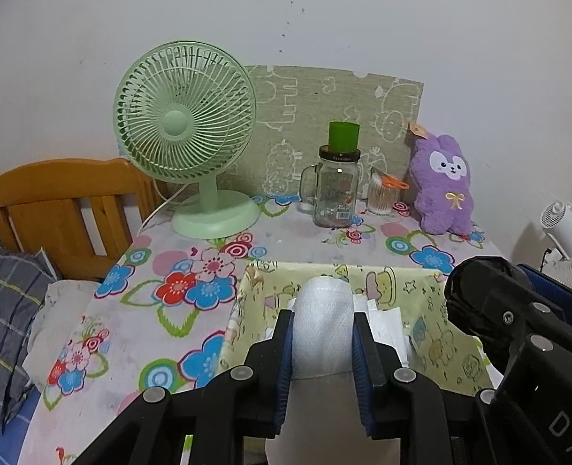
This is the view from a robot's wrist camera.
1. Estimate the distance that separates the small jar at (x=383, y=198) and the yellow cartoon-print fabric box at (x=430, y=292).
Roughly 12.8 inches
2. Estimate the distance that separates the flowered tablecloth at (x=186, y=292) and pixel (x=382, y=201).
Roughly 16.1 inches
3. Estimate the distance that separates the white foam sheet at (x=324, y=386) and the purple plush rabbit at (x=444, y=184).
Roughly 20.2 inches
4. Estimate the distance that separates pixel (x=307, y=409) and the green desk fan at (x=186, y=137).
Roughly 14.1 inches
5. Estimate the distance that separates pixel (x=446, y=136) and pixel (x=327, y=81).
Roughly 11.2 inches
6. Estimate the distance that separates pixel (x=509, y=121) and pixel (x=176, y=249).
Roughly 31.2 inches
